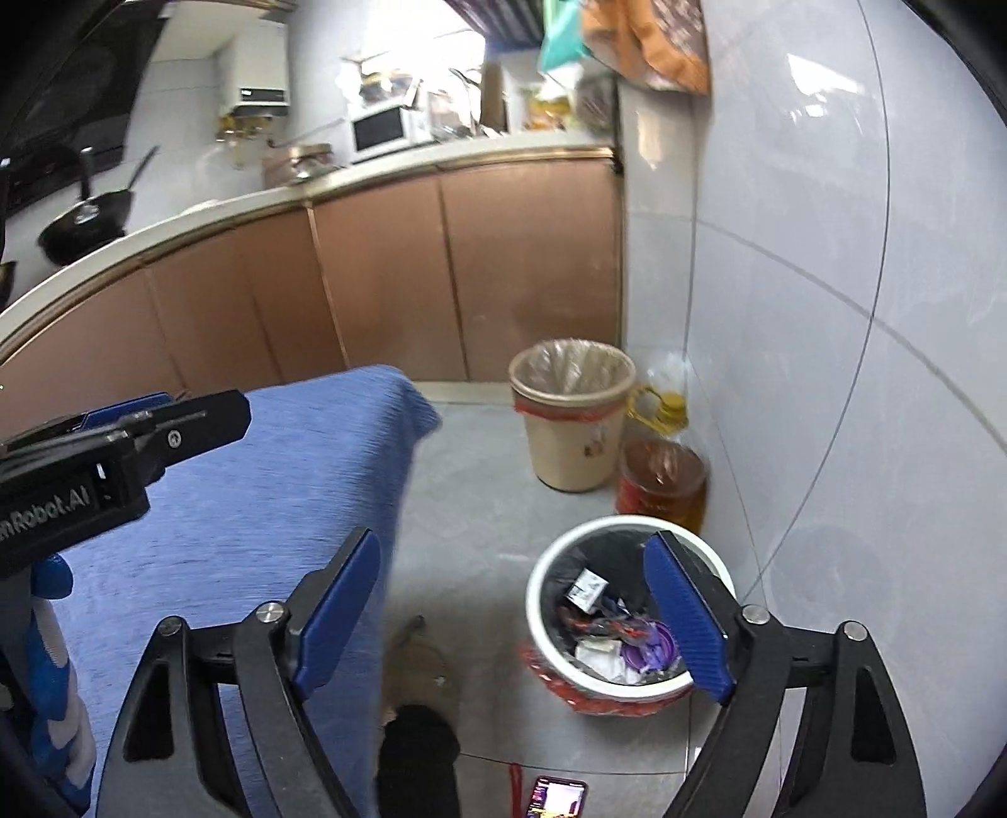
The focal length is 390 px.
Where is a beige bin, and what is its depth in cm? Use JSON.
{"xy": [578, 452], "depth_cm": 82.5}
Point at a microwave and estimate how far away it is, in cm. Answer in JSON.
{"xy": [382, 129], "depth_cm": 120.9}
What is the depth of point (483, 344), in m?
1.14
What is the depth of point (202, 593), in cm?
20.5
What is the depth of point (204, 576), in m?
0.22
